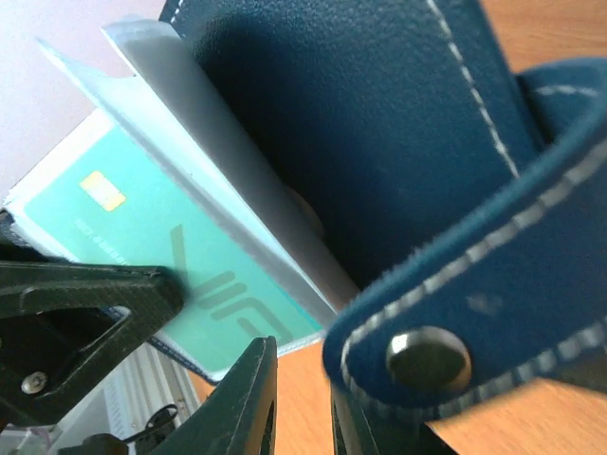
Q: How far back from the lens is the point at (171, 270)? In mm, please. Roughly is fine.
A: 112 mm
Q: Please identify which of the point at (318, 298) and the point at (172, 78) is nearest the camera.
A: the point at (172, 78)
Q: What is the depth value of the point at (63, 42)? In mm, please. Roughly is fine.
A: 449 mm
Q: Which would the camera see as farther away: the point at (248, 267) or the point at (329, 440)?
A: the point at (329, 440)
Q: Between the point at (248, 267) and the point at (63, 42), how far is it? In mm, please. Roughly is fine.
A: 497 mm
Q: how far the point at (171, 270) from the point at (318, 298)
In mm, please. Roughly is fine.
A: 45 mm
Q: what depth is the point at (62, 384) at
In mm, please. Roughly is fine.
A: 128 mm
